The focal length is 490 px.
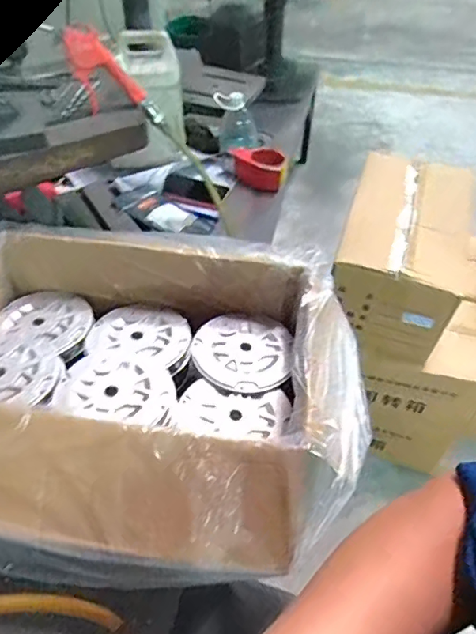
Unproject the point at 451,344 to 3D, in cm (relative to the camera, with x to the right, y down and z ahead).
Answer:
(50.6, 6.5, 117.0)

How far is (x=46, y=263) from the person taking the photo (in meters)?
0.679

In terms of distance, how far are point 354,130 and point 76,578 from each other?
2.288m

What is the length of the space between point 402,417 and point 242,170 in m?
0.703

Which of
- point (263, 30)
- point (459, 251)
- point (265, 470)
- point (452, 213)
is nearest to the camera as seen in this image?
point (265, 470)

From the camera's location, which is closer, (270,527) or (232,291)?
(270,527)

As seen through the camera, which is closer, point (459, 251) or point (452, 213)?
point (459, 251)

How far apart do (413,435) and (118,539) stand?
0.961 meters

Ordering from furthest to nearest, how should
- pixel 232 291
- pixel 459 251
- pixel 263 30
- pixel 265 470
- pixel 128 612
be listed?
pixel 263 30 > pixel 459 251 > pixel 232 291 > pixel 128 612 > pixel 265 470

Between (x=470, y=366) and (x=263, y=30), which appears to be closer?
(x=470, y=366)

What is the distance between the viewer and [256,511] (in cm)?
46.1

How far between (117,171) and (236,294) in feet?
1.956

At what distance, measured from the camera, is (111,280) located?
69.4 cm

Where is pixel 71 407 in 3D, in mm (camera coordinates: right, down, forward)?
(-193, 105, 570)

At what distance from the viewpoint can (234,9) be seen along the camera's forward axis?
176.6 centimetres

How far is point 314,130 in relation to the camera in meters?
2.348

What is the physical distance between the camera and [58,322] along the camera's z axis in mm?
667

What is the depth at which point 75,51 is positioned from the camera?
0.644m

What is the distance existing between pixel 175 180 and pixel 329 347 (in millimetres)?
605

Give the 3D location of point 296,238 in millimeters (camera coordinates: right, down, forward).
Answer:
(249, -337, 2111)

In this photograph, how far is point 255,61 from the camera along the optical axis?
1897 millimetres

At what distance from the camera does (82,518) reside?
46.4 cm

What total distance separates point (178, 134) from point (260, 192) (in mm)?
217
